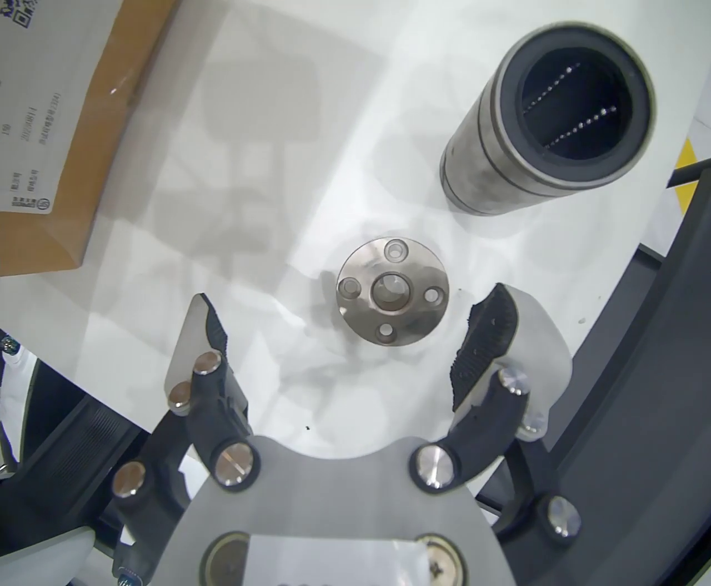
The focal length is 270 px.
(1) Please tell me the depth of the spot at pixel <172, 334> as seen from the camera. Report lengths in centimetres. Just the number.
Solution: 18.0
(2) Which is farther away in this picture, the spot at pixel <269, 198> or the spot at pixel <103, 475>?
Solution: spot at pixel <103, 475>
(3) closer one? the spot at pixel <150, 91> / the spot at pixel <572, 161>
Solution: spot at pixel <572, 161>
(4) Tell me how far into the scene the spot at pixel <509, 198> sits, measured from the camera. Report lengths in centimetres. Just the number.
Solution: 10.1
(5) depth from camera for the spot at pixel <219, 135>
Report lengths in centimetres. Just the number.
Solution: 15.6
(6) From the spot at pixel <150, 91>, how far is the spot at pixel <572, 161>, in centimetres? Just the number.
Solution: 22.8
